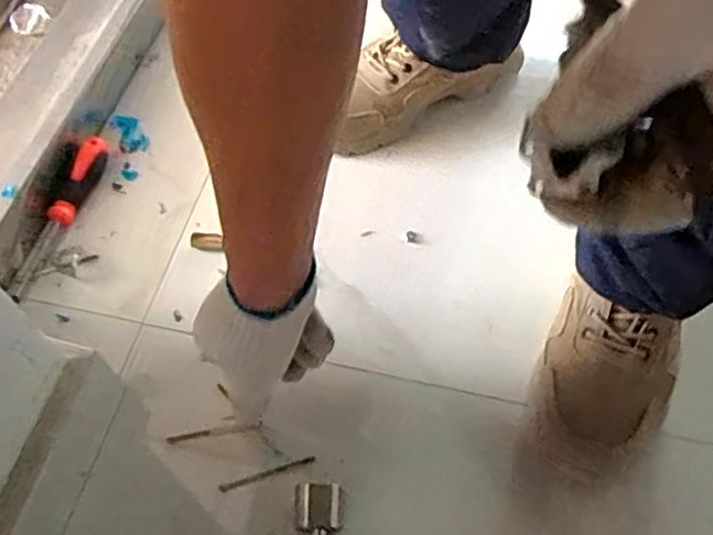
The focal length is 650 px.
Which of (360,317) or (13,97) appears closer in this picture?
(360,317)

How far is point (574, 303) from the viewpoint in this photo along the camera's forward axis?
544 mm

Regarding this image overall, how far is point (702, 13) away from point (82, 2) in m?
0.78

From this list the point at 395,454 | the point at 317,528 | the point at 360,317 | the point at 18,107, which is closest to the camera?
the point at 317,528

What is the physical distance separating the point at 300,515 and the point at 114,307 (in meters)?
0.27

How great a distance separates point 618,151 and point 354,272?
419 millimetres

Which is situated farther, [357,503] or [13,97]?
[13,97]

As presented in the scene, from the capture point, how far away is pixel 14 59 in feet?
2.85

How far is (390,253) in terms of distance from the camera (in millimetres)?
649

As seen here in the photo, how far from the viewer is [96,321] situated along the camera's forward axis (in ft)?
2.00

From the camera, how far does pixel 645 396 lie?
0.52m

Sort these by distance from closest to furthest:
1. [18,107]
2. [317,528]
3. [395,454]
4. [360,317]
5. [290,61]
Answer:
[290,61] < [317,528] < [395,454] < [360,317] < [18,107]

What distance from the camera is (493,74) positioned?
755mm

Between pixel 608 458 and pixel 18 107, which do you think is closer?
pixel 608 458

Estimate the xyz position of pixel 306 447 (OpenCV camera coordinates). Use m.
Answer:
(-0.042, 0.152, 0.548)

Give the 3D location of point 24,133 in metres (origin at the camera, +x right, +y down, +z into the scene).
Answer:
(-0.337, -0.136, 0.662)

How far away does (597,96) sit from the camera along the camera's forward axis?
0.22m

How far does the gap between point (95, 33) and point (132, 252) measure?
282 mm

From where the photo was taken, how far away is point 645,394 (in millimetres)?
517

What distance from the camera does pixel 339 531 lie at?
1.658 feet

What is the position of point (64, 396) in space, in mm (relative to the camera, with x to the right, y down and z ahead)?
(-220, 98, 490)

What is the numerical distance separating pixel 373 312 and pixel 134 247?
0.25m

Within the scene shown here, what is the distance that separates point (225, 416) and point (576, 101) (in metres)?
0.42
